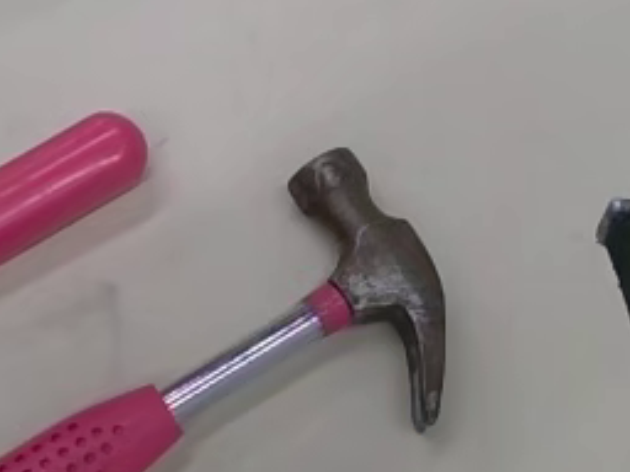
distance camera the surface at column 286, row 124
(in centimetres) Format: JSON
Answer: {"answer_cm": 27.1}
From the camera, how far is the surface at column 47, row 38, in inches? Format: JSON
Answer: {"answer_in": 10.8}
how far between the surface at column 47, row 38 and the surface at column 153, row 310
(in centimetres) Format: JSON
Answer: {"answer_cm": 9.0}
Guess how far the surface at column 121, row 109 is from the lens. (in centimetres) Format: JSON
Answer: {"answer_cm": 26.9}
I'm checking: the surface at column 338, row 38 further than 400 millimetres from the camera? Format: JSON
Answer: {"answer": false}
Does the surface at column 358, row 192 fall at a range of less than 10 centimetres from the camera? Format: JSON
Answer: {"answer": false}
